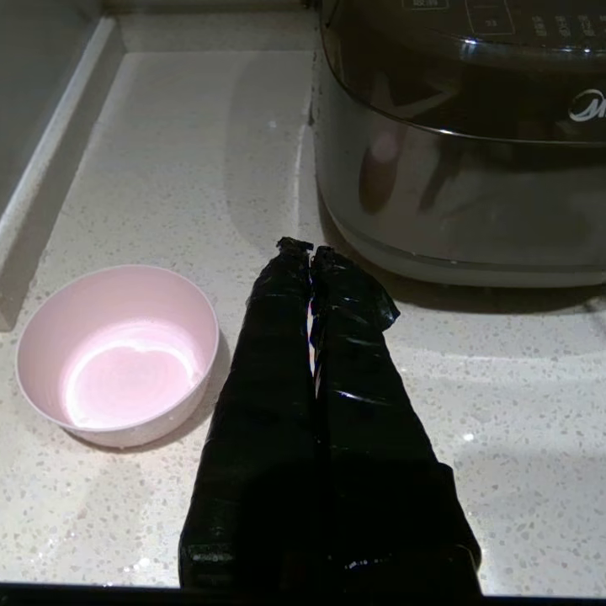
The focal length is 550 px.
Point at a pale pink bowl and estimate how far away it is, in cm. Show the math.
Location: (119, 342)
Endpoints: (89, 440), (143, 266)
Span in the image = sqrt((143 - 89)^2 + (440 - 266)^2) = 182 px
Physical span: about 11.7 cm
Distance = focal length * physical span / span in the image = 550 * 11.7 / 182 = 35.4 cm
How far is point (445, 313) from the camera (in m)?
0.378
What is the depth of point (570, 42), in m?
0.241
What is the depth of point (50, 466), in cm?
32.4
